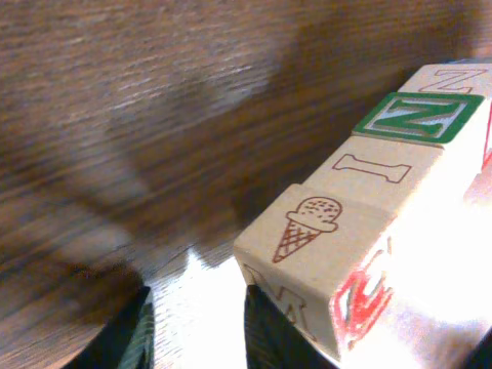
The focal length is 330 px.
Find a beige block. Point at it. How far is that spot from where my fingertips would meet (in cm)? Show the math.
Where the fingertips would meet: pixel (198, 303), depth ≈ 9.5 cm
Beige block: pixel (311, 249), depth ≈ 8.2 cm
Ahead = object depth - fingertip depth = 8.2 - 9.5 = -1.3 cm
Right of the fingertips ≈ 2.8 cm
Down from the fingertips ≈ -1.8 cm
Straight-line distance = √(ahead² + right² + down²) = √((-1.3)² + 2.8² + (-1.8)²) = 3.6 cm
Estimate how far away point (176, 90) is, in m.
0.08
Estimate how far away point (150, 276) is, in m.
0.09
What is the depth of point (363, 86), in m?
0.12
